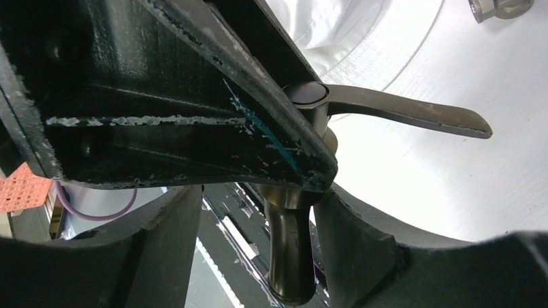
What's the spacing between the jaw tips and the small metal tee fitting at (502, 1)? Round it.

9 in

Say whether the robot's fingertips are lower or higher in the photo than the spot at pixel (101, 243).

higher

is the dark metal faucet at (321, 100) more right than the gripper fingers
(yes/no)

yes

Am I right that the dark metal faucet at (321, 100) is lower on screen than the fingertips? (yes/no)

no

